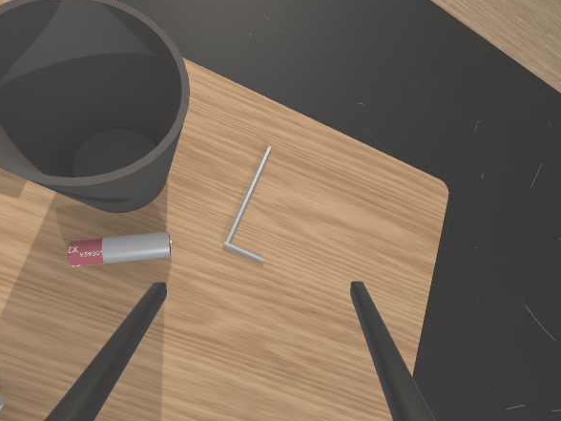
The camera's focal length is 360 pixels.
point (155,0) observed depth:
249 millimetres
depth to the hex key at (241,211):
227 millimetres
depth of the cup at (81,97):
184 millimetres
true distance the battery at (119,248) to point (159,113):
75 millimetres
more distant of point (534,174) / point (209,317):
point (534,174)
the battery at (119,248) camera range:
193 millimetres
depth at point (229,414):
202 millimetres
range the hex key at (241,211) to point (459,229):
165 millimetres
